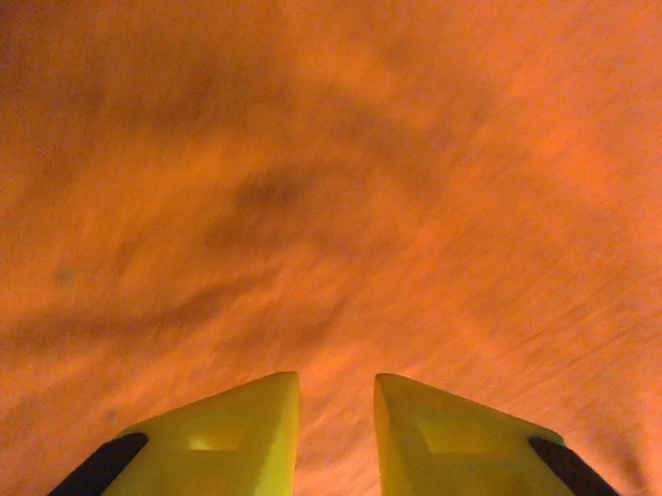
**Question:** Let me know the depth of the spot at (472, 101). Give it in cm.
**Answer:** 12.6 cm

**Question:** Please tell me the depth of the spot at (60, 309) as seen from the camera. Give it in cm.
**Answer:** 10.9 cm

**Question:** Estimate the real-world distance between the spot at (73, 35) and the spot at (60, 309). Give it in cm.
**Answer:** 6.9 cm

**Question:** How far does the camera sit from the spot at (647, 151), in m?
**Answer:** 0.156 m

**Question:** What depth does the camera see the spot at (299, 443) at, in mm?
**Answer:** 151 mm

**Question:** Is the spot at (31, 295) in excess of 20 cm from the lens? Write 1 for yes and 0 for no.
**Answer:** 0

